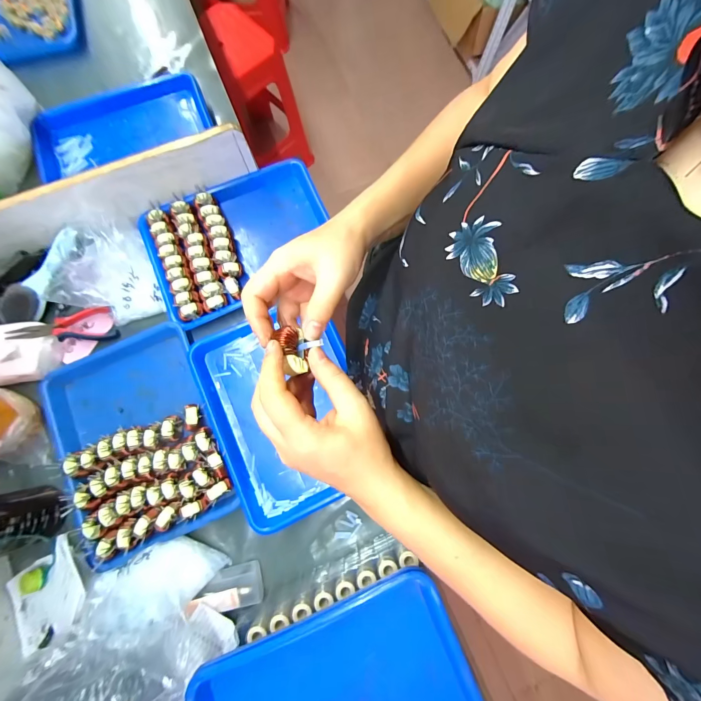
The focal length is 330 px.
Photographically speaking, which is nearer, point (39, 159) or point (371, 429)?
point (371, 429)

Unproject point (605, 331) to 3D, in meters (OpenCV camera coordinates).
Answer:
(0.108, -0.008, 0.137)

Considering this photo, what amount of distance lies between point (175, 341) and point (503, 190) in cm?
56.6

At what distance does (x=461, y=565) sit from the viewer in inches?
9.88

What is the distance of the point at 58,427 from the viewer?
0.528 m

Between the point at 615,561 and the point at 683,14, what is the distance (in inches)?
8.62

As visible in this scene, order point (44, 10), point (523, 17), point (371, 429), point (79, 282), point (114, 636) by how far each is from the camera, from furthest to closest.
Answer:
point (523, 17) → point (44, 10) → point (79, 282) → point (114, 636) → point (371, 429)

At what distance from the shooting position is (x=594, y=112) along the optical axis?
5.79 inches

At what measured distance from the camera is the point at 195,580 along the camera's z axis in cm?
47.0

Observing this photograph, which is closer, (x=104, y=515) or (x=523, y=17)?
(x=104, y=515)

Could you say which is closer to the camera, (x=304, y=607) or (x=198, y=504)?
(x=304, y=607)

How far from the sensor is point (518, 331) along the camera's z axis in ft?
0.554

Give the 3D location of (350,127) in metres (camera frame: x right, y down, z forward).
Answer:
(0.001, -1.130, 1.650)

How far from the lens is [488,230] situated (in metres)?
0.177

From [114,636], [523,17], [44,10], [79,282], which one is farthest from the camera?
[523,17]

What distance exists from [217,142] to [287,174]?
0.447 feet

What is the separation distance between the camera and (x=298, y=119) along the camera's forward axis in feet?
3.996

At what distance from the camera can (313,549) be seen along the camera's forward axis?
1.727ft

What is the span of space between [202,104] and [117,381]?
589 mm

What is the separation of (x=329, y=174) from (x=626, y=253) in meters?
1.731

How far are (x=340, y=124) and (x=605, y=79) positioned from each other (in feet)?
5.911

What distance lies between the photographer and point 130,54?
2.368 ft

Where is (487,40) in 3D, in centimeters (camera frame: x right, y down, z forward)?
(57.2, -129.7, 136.3)
